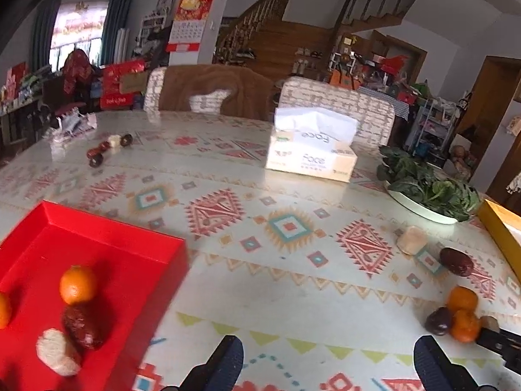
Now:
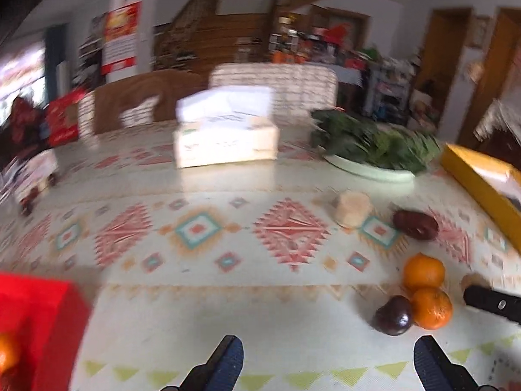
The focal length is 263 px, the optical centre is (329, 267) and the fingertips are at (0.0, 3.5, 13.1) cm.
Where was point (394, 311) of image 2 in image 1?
[438, 321]
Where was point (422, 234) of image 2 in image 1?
[461, 270]
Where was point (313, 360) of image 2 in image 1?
[383, 343]
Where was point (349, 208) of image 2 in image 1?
[412, 239]
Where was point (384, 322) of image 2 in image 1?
[431, 325]
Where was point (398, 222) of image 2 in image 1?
[443, 258]
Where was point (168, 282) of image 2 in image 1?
[267, 264]
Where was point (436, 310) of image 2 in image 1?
[468, 327]
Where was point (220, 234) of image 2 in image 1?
[309, 236]
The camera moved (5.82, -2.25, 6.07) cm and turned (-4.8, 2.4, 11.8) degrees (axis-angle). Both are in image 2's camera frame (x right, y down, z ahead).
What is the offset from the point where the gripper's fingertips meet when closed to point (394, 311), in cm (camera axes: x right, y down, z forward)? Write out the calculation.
In image 1: (438, 321)
Lens distortion: too large to triangulate
Depth by eye ≈ 17.7 cm
Right of the camera ≈ 4.5 cm
Down from the camera ≈ 3.1 cm
Offset = (right, down, depth) - fingertips = (4.5, 3.1, 17.7) - (0.0, 3.5, 13.1) = (4.5, -0.4, 4.6) cm
Would the fingertips close on that exact spot? no
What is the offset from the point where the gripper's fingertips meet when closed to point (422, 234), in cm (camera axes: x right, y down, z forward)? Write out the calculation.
In image 1: (461, 270)
Lens distortion: too large to triangulate
Depth by eye ≈ 25.7 cm
Right of the camera ≈ 9.6 cm
Down from the camera ≈ -3.4 cm
Offset = (right, down, depth) - fingertips = (9.6, -3.4, 25.7) - (0.0, 3.5, 13.1) = (9.6, -6.9, 12.6) cm
Would the fingertips close on that exact spot? no
